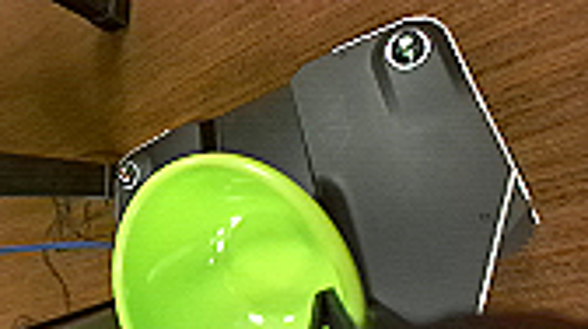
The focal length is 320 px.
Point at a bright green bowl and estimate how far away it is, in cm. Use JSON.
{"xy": [232, 250], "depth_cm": 16.9}
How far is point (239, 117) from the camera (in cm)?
61.5
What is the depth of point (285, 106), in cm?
55.7
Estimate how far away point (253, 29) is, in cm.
78.8
